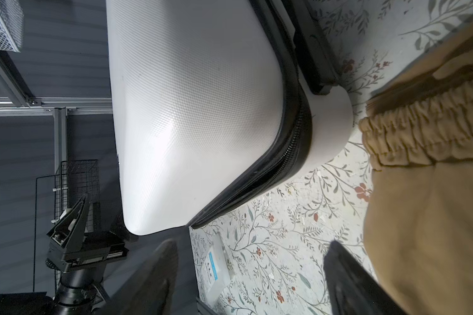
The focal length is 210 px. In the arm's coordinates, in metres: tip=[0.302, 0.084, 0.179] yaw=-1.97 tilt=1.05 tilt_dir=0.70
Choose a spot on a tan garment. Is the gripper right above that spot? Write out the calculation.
Tan garment: at (464, 226)
Where the gripper would land: (381, 197)
Error right in the picture ≈ 0.045 m
Error up in the picture ≈ -0.003 m
Picture right, in the arm's axes = (cos(yaw), sin(yaw)) = (cos(-1.97), sin(-1.97)) = (-0.389, -0.921)
Picture up, in the arm's axes = (-sin(yaw), cos(yaw)) = (0.921, -0.389)
Move = error right · picture right + error up · picture up = 0.045 · (-0.389, -0.921) + (-0.003) · (0.921, -0.389) = (-0.020, -0.040) m
Target = tip + move = (0.302, 0.084) + (-0.020, -0.040) = (0.282, 0.044) m
Distance to move = √((-0.020)² + (-0.040)²) = 0.045 m
Lined up (within 0.02 m)? 0.045 ≥ 0.02, so no
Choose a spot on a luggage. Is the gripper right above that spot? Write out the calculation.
Luggage: at (234, 113)
Where the gripper would land: (381, 197)
Error right in the picture ≈ -0.029 m
Error up in the picture ≈ 0.058 m
Picture right, in the arm's axes = (cos(yaw), sin(yaw)) = (cos(-1.97), sin(-1.97)) = (-0.389, -0.921)
Picture up, in the arm's axes = (-sin(yaw), cos(yaw)) = (0.921, -0.389)
Move = error right · picture right + error up · picture up = -0.029 · (-0.389, -0.921) + 0.058 · (0.921, -0.389) = (0.065, 0.004) m
Target = tip + move = (0.302, 0.084) + (0.065, 0.004) = (0.367, 0.088) m
Distance to move = √(0.065² + 0.004²) = 0.065 m
Lined up (within 0.02 m)? 0.065 ≥ 0.02, so no
